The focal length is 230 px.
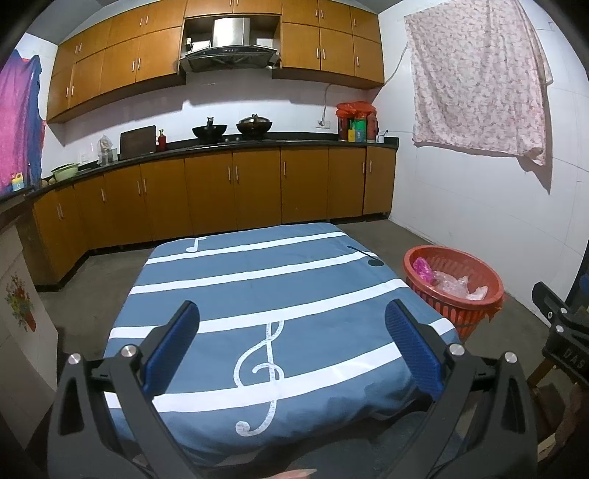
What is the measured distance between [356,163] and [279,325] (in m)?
1.84

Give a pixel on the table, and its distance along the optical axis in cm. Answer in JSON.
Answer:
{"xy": [258, 280], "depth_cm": 42.6}

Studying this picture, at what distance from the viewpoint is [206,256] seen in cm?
51.5

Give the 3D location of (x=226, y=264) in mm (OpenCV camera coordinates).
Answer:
(-148, 51, 479)

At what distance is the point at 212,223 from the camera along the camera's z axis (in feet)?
5.70

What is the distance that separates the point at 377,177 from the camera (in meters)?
1.98

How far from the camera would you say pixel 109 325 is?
843 millimetres

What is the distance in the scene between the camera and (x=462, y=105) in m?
1.05

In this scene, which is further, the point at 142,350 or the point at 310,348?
the point at 310,348

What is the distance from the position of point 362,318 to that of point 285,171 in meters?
1.58

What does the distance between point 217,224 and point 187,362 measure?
1.61m

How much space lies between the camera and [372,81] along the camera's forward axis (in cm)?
178.2

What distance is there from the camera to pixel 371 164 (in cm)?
190.4

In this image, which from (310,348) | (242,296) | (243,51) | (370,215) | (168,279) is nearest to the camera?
(310,348)

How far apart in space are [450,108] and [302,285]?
1.75 meters

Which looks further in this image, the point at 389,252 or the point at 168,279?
the point at 389,252

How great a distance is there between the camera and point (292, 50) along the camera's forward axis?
1.47m

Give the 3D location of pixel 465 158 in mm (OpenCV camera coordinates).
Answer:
(1233, -593, 1194)
